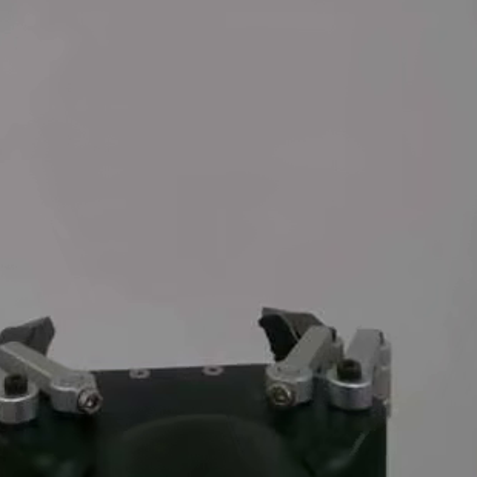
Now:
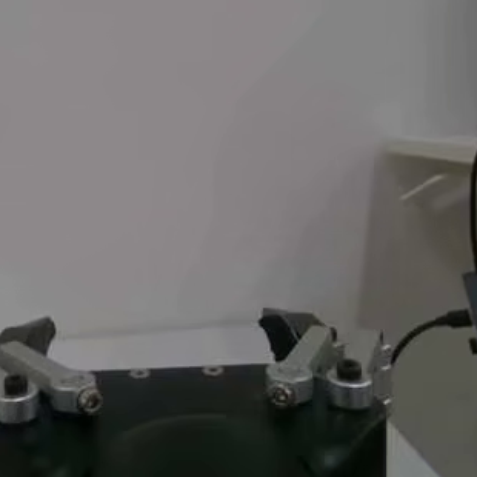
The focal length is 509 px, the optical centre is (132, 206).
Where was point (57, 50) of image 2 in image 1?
[297, 159]
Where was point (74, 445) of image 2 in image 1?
on the gripper
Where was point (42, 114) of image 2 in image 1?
[269, 233]
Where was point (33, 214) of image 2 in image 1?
[244, 345]
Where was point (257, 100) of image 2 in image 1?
out of view
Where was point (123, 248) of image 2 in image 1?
hidden
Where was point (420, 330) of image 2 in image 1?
out of view
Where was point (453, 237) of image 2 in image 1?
out of view
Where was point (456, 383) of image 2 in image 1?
out of view
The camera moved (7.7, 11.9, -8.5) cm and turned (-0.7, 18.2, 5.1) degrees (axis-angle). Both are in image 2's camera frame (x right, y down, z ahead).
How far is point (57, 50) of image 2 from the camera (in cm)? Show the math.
Match in image 1: (297, 159)
Lens distortion: small
Without the rotation = (297, 159) rotated by (0.7, -18.2, -5.1) degrees = (125, 148)
Shift in y = 148 - 50 = 98 px
Pixels from centre = 148 - 206 = -58 px
Depth = (focal length · move down - pixels from centre · move ahead) / shift = (509 · 11.9 - (-58) · (-8.5)) / 98 = (6057.1 - 493) / 98 = 5564.1 / 98 = 56.8 cm
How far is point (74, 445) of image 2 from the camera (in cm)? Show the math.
Match in image 1: it moves with the camera, so can't triangulate
Depth by eye ≈ 13.3 cm
